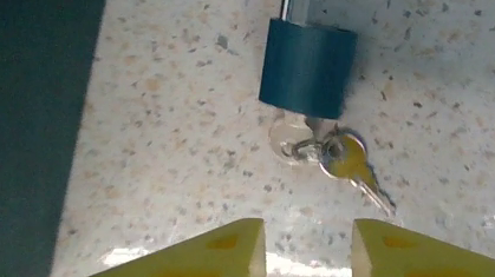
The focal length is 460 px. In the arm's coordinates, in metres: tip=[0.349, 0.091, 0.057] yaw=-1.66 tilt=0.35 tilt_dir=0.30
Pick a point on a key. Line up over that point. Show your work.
Key: pixel (343, 153)
Spot straight below the gripper: (329, 164)
Gap right in the image ≈ 0.004 m
Gap up in the image ≈ 0.004 m
Image right, in the arm's axes = (cos(yaw), sin(yaw)) = (cos(-1.66), sin(-1.66)) = (-0.089, -0.996)
Image up, in the arm's axes = (-sin(yaw), cos(yaw)) = (0.996, -0.089)
Move = gap right * image right + gap up * image up = 0.004 * (-0.089, -0.996) + 0.004 * (0.996, -0.089) = (0.004, -0.004) m
Goal = tip + move = (0.349, 0.091) + (0.004, -0.004) = (0.353, 0.087) m
Length of the move = sqrt(0.004^2 + (-0.004)^2) = 0.006 m
Lined up before moving (within 0.02 m)? 0.006 < 0.02, so yes
